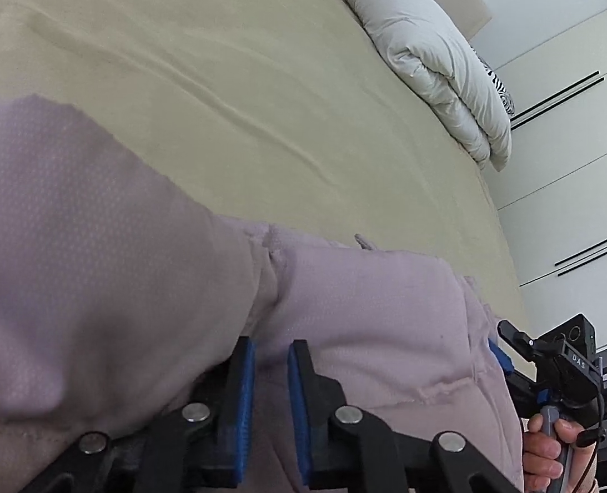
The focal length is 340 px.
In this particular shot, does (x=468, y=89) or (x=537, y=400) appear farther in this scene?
(x=468, y=89)

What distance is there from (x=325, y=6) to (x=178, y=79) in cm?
70.2

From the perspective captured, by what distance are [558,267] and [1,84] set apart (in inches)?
83.57

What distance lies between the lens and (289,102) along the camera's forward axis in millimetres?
276

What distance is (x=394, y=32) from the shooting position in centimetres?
82.3

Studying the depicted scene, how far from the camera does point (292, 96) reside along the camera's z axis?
286 millimetres

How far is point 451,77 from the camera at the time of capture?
0.868 meters

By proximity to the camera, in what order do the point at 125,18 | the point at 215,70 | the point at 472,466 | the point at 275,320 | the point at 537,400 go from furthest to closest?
the point at 537,400 > the point at 215,70 > the point at 125,18 > the point at 275,320 > the point at 472,466

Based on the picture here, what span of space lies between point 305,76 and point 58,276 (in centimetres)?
34.4

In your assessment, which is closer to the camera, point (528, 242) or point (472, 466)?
point (472, 466)

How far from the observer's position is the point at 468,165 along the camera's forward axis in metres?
1.071

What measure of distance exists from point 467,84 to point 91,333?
1148 mm

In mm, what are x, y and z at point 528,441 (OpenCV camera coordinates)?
(246, 200, 258)

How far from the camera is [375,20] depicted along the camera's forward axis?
2.903ft

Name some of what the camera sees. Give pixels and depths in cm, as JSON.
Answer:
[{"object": "beige bed", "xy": [112, 43], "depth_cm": 15.0}, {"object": "puffy lilac quilted garment", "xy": [62, 276], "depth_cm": 5.8}]

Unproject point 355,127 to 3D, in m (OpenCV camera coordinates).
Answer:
(0.061, -0.136, 0.373)

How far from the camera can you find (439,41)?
2.607 feet

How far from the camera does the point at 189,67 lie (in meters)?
0.197
